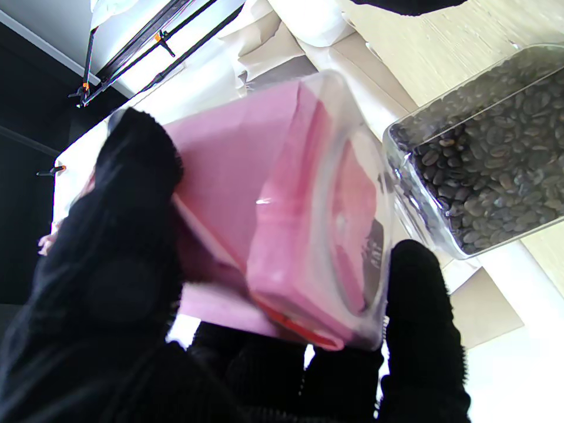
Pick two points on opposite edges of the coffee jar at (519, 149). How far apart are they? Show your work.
Real size ≈ 11.3 cm
Edge pixels: (487, 69), (550, 224)
Size in the image = √((550 − 487)² + (224 − 69)²) = 167 px
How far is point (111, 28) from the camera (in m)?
1.916
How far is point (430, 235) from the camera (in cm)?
23.2
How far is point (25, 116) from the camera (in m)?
2.736
